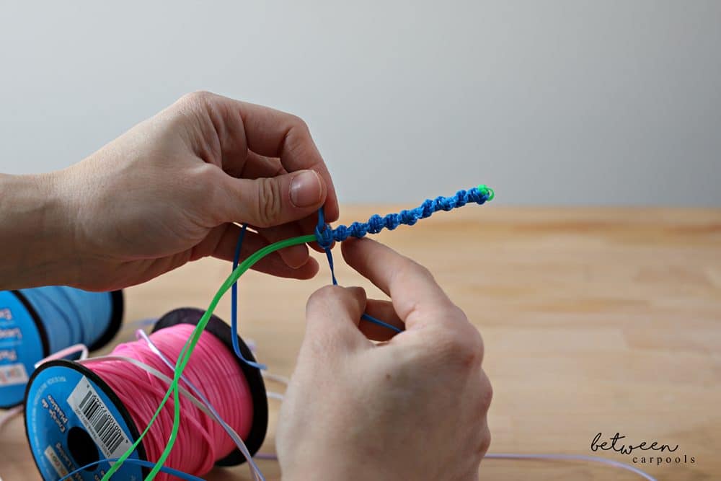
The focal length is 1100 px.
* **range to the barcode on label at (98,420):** 535 millimeters
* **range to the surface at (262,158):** 599 millimeters
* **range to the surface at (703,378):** 671 millimeters
